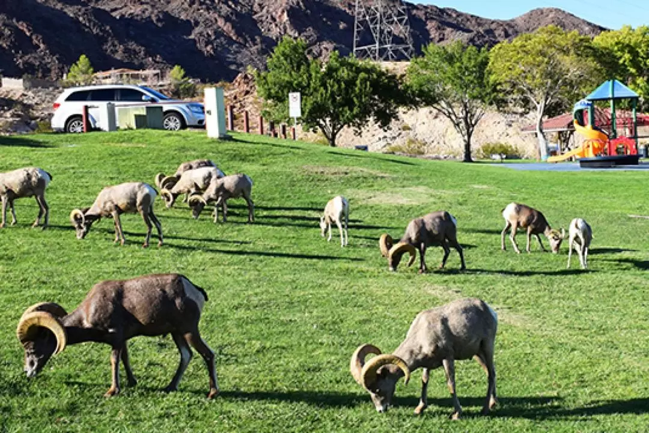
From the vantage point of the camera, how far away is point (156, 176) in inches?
937

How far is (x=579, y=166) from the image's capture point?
44.8 m

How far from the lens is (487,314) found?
8.33m

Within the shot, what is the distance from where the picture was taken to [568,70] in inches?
2281

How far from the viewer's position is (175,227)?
19422 millimetres

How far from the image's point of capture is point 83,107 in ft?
118

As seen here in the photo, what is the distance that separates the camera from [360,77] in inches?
2213

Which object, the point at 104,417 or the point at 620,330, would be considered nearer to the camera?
the point at 104,417

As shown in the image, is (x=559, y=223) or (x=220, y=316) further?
(x=559, y=223)

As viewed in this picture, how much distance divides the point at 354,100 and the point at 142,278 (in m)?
48.2

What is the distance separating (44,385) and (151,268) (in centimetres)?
619

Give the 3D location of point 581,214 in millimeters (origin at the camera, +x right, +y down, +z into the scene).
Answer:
(8633, -81, 24922)

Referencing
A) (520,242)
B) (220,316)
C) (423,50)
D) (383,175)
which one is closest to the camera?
(220,316)

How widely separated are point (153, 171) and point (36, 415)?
18751 millimetres

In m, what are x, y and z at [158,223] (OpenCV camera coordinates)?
(-3.86, 0.15, 17.33)

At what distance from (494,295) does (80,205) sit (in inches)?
492

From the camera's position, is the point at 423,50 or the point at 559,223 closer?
the point at 559,223

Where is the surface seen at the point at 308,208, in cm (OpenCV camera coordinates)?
(-50, -25, 2338)

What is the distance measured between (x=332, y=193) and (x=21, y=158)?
1126 centimetres

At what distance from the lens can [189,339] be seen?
828cm

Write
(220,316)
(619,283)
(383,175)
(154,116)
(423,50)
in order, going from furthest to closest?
(423,50) → (154,116) → (383,175) → (619,283) → (220,316)

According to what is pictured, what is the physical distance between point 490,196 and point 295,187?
7215 millimetres

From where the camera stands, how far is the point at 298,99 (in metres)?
42.8
